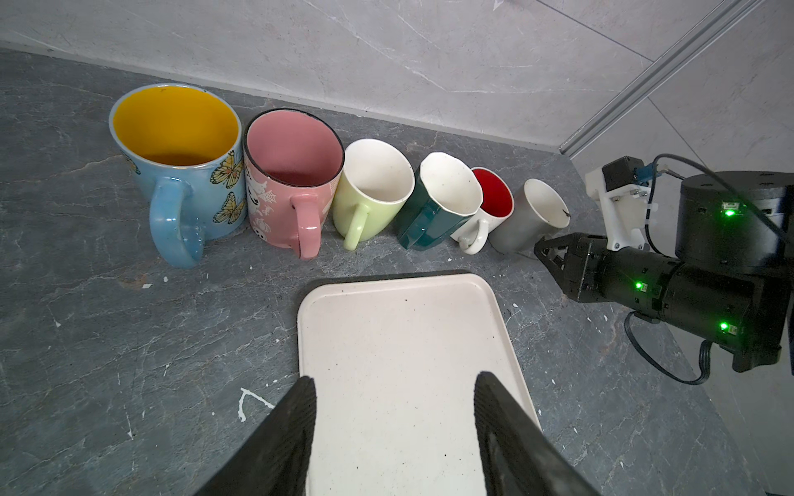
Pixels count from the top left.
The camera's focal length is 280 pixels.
(1) Looking through the back of a transparency of this image, is the pale green mug located at (x=376, y=184) on the right or left of the white mug located at (x=500, y=197)?
a) left
b) right
Solution: b
(2) The gripper is over the white mug located at (x=500, y=197) and must go to the pale green mug located at (x=376, y=184). Which way across the image should it move, right or left?
a) left
b) right
Solution: a
